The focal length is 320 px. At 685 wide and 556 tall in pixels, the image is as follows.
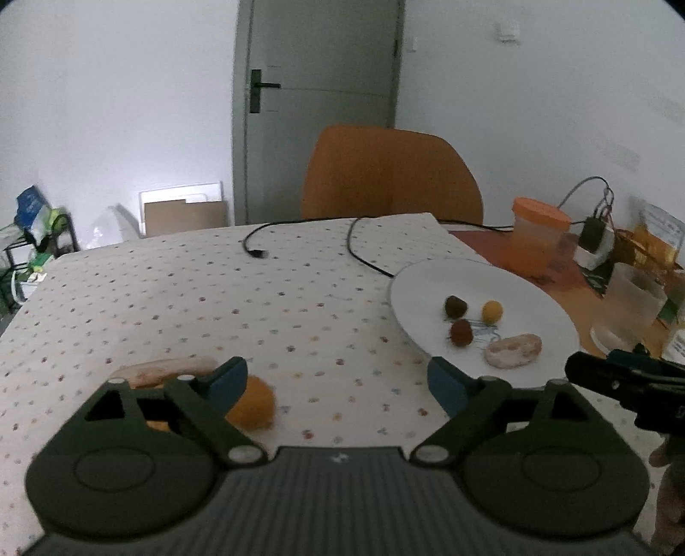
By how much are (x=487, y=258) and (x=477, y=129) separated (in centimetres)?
84.7

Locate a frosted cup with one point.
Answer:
[629, 308]

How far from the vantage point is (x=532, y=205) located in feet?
1.37

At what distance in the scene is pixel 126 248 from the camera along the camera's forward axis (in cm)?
42.0

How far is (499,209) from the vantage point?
1030 millimetres

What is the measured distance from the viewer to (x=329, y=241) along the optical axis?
1.528 feet

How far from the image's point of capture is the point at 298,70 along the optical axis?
132.3cm

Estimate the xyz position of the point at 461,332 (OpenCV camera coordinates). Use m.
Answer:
(0.112, 0.043, 0.280)

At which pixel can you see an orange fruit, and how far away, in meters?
(255,404), 0.193 meters

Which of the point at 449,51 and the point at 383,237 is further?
the point at 449,51

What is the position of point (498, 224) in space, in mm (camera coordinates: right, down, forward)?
(576, -224, 1045)

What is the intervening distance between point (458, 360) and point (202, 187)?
1.57 m

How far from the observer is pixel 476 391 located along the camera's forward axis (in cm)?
9.9

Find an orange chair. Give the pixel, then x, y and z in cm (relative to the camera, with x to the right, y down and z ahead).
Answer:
(392, 173), at (13.1, -28.3, 76.1)

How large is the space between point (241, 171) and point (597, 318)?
1595 millimetres

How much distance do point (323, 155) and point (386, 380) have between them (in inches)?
21.84

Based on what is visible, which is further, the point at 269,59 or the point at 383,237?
the point at 269,59

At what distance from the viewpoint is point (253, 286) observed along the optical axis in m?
0.35

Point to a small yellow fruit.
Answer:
(491,311)

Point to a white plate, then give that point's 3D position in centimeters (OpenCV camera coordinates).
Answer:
[444, 284], at (11.8, -0.2, 35.1)

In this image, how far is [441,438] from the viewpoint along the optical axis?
0.07 metres

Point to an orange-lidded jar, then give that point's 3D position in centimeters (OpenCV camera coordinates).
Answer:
(537, 235), at (29.4, -7.5, 40.5)

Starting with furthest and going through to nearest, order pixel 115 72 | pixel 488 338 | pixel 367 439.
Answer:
pixel 115 72, pixel 488 338, pixel 367 439
